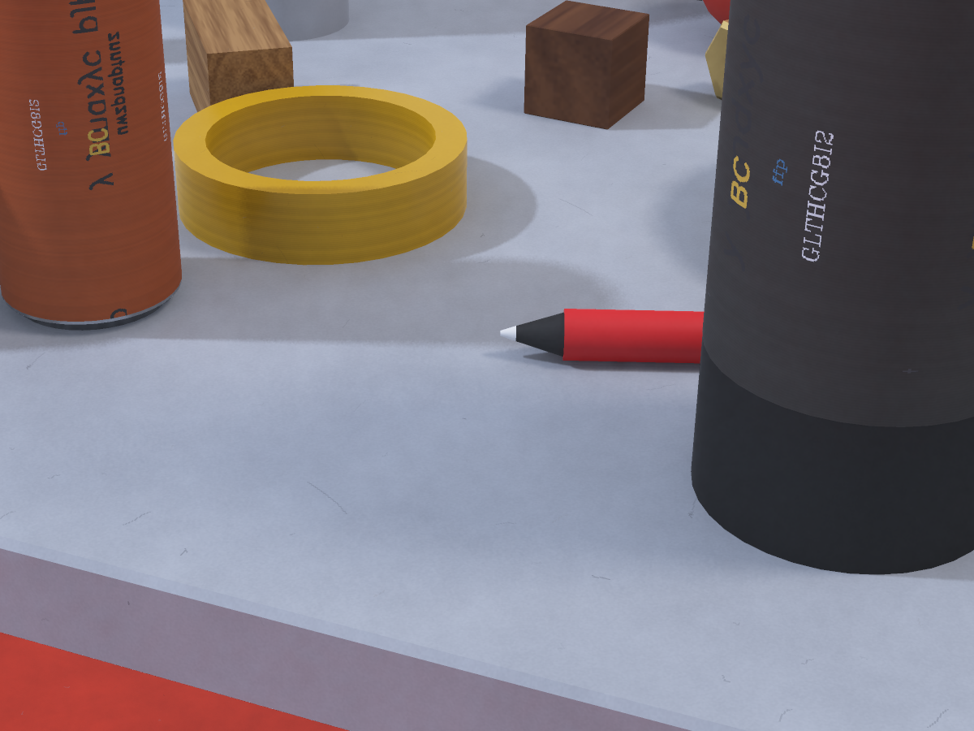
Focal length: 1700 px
Need depth of point column 290, row 67 from the camera.
60.3 centimetres
Tell me the distance between the camera and point column 784, row 485.
39.0 centimetres
How far from the camera would you say the block at column 585, row 63 is?
62.9 centimetres
is point column 928, row 368 closer than 85 centimetres to the camera
(yes/no)
yes
